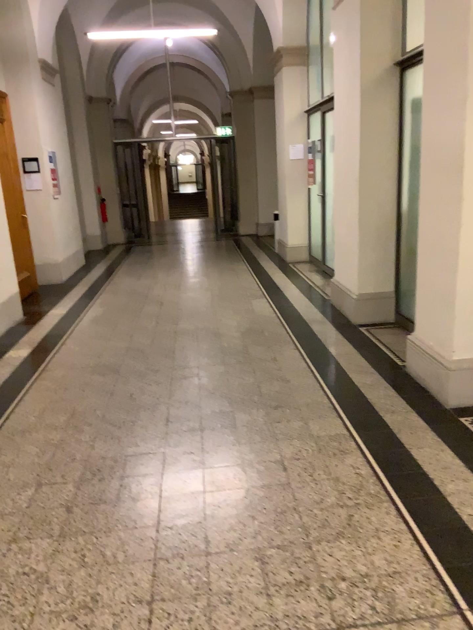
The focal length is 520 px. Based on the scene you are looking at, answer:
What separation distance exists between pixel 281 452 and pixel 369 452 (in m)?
0.45

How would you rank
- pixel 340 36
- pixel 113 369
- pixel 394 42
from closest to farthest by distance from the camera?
pixel 113 369, pixel 394 42, pixel 340 36

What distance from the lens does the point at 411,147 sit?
4332 millimetres

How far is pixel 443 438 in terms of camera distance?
8.97 feet

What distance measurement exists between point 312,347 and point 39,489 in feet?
7.74

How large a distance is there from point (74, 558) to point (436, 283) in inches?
96.1

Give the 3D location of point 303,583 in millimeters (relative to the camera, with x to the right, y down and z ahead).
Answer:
(238, 971, 1848)

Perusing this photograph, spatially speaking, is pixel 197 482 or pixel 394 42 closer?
pixel 197 482

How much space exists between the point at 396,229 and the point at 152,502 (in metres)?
3.30

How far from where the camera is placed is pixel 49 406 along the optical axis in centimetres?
341

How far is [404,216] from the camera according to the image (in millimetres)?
4551

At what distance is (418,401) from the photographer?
3168 millimetres

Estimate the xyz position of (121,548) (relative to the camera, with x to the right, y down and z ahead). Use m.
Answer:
(-0.45, 0.95, 2.07)

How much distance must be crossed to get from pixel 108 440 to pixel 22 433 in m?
0.56

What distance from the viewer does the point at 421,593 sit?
5.82ft

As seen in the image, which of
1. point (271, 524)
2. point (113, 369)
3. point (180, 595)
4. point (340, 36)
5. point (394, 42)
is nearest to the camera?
point (180, 595)

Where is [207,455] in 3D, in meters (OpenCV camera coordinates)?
(-0.15, 0.76, 2.72)

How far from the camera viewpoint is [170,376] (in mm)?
3793

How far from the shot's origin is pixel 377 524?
2.12m

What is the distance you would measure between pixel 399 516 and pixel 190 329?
2.96 m

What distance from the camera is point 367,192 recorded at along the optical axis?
4.55 meters

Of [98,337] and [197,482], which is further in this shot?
[98,337]
